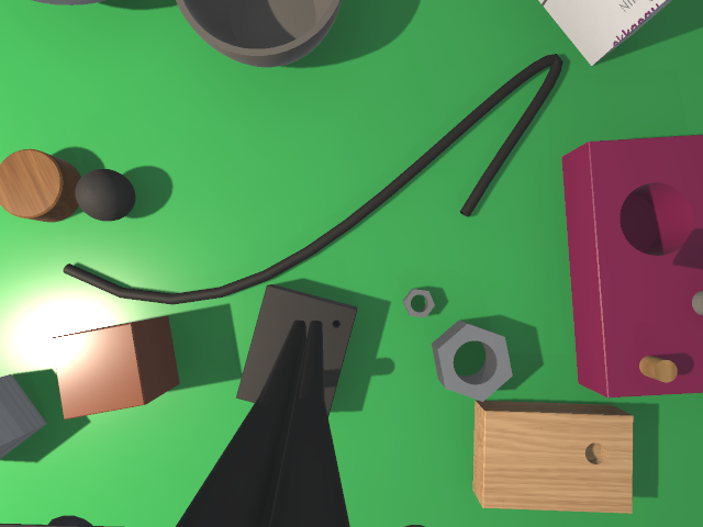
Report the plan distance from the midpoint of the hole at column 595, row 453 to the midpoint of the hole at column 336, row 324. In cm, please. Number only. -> 16.2
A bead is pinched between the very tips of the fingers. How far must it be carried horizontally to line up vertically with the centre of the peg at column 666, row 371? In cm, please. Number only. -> 17.2
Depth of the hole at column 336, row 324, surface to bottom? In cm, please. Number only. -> 0.7
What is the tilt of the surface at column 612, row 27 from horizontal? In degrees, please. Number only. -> 90
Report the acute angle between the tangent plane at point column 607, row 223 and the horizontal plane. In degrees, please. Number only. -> 0
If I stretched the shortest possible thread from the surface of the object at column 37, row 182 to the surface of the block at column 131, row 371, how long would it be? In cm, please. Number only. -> 7.1
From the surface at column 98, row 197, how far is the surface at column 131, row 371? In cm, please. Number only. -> 9.8
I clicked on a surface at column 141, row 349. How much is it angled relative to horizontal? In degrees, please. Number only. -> 88
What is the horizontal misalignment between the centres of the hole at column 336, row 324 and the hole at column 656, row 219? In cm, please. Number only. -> 18.4
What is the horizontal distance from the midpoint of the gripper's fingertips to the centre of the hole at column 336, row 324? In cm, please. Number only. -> 1.1
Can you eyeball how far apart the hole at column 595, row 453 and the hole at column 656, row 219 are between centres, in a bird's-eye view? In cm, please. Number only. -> 13.3
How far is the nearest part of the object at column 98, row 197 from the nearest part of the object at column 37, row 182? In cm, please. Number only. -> 0.8
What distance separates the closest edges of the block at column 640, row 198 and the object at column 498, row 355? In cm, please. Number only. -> 4.7
